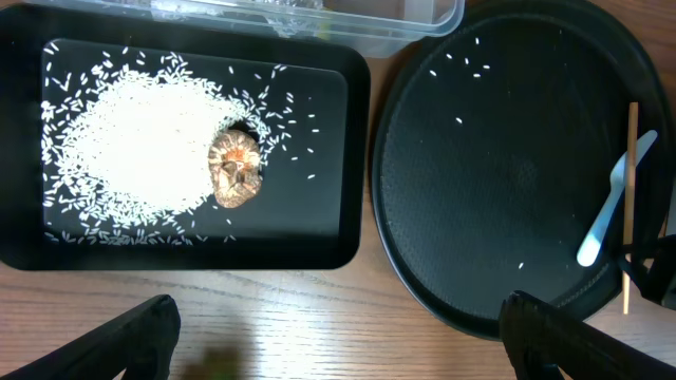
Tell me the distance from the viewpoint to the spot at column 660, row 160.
0.400 metres, roughly.
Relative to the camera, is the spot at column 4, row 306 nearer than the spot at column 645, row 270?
Yes
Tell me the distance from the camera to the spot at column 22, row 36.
Looks like 0.249 metres.
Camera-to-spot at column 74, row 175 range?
Around 0.278 metres.
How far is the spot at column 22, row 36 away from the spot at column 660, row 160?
About 0.633 metres.
